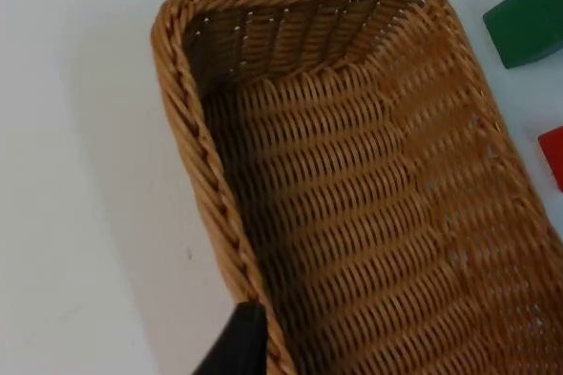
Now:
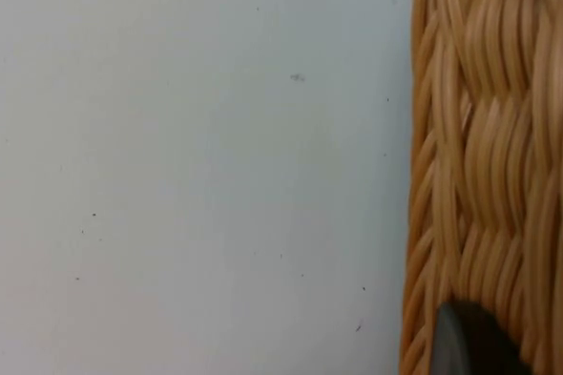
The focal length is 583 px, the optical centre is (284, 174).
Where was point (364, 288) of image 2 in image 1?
out of view
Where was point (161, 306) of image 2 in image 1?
out of view
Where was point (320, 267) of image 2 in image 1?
out of view
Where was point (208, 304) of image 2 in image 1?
out of view
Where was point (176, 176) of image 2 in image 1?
out of view
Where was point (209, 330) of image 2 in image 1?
out of view
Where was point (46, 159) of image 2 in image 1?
out of view
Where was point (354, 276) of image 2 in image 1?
out of view
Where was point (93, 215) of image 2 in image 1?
out of view
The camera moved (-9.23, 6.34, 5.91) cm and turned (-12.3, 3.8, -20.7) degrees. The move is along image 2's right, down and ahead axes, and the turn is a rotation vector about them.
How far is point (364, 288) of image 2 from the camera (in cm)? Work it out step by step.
Match in image 1: out of view, so can't triangulate
Estimated depth ≈ 26.6 cm
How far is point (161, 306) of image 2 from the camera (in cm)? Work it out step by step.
Match in image 1: out of view, so can't triangulate
Estimated depth ≈ 21.7 cm
